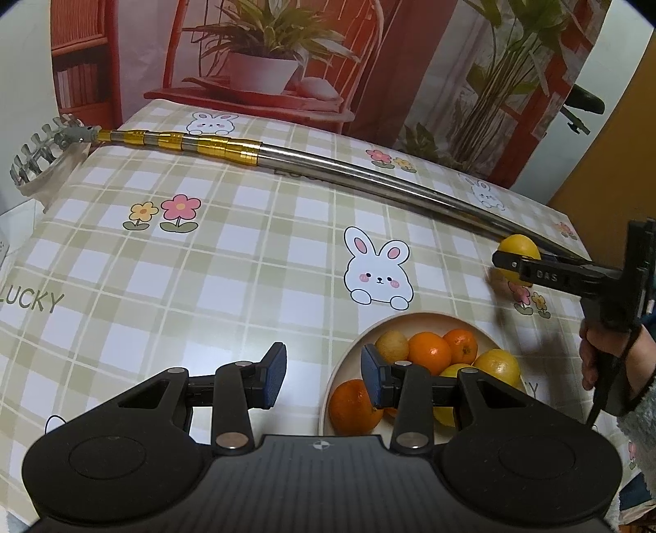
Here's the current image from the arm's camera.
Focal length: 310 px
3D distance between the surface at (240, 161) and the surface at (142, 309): 21 cm
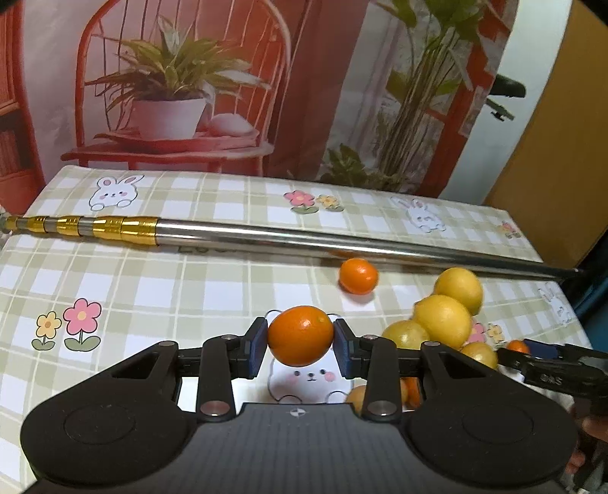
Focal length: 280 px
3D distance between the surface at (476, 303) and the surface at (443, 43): 54 cm
